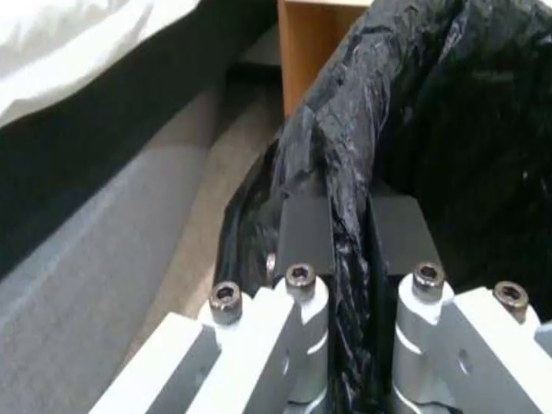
What's the distance to point (90, 220) from the camera position (millimeters)? 467 mm
What's the depth of point (83, 399) in this frame (millimeters)? 481 mm
How far does the camera sit from point (258, 99) (millimeters)? 1062 mm
Distance of point (23, 293) from camera < 600 mm? yes
Which lies at the greater depth: point (204, 32) or point (306, 47)? point (306, 47)
what is distance of point (75, 283) to the camera
Report lengths in millimeters. 455 mm
Find the real distance, not the image one, between point (83, 399) and point (90, 220). Report lengths in millimeters. 163 mm
